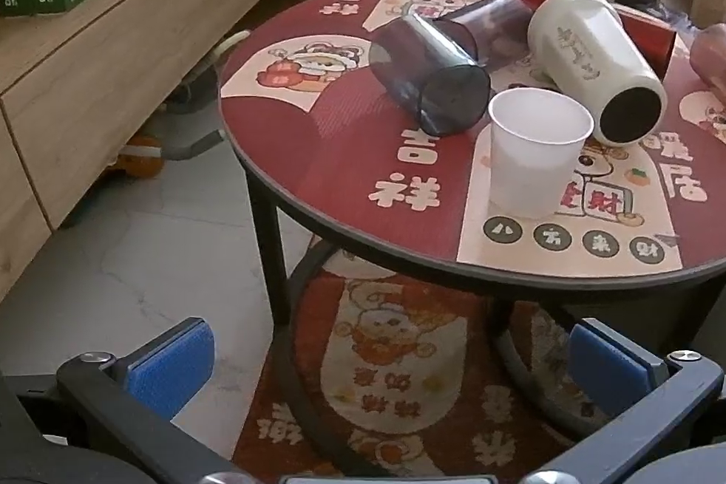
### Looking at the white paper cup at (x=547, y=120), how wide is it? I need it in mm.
54 millimeters.

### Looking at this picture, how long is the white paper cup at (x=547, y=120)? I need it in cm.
8.6 centimeters.

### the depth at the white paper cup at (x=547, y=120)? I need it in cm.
35.5 centimeters.

